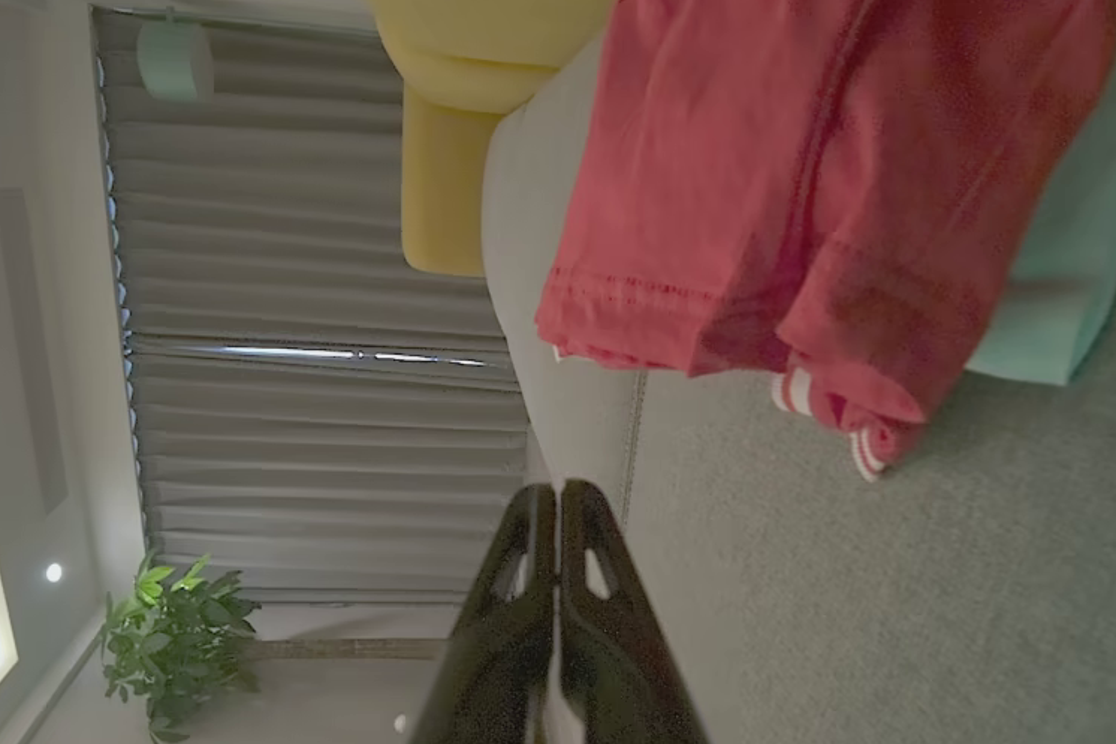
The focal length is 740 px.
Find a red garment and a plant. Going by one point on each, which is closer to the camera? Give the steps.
Red garment: at (865, 26), depth ≈ 11.9 cm
Plant: at (180, 632), depth ≈ 331.9 cm
Compare the depths: 11.9 < 331.9
Closer to the camera: red garment
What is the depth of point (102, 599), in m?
4.022
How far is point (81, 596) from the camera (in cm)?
384.2
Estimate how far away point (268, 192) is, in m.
3.449
